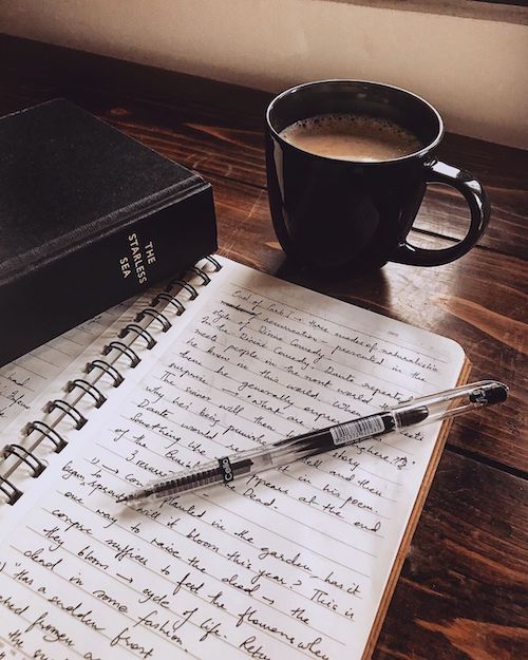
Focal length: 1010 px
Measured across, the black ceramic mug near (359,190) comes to 92 mm.
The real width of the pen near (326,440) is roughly 9 mm.
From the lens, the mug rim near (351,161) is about 452 mm away.
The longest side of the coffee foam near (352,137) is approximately 70 mm.
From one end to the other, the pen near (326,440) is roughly 169 mm.
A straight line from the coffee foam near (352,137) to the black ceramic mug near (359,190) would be 59 mm long.
